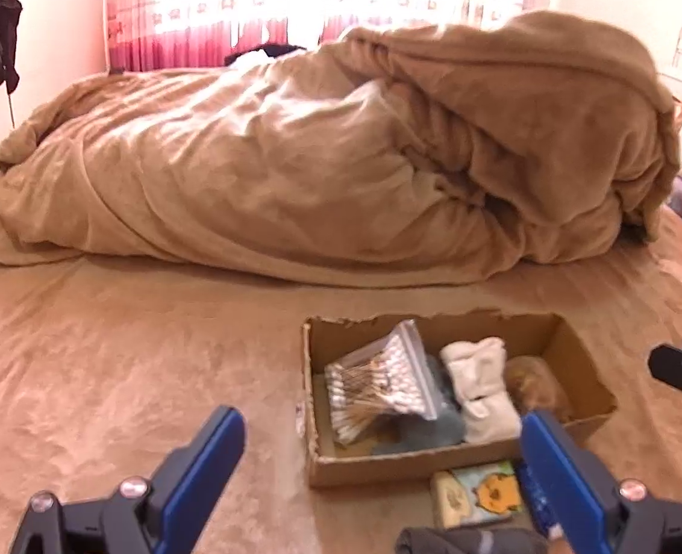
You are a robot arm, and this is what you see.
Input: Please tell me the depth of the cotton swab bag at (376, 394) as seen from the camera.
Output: 259 millimeters.
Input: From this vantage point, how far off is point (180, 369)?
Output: 332 millimeters.
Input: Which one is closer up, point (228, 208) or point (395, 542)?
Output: Point (395, 542).
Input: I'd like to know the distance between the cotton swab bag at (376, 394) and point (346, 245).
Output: 203 millimeters.
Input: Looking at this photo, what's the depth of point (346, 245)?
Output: 421 millimeters.
